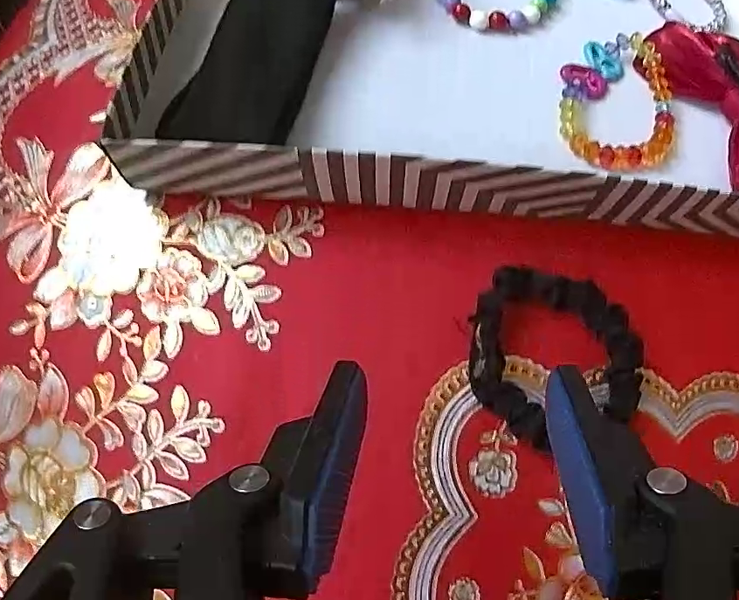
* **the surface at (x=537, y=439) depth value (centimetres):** 17.0
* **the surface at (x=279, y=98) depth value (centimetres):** 19.2
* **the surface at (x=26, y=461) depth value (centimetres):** 17.8
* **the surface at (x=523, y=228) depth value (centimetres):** 20.1
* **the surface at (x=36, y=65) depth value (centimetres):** 24.3
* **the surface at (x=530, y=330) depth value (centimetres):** 18.8
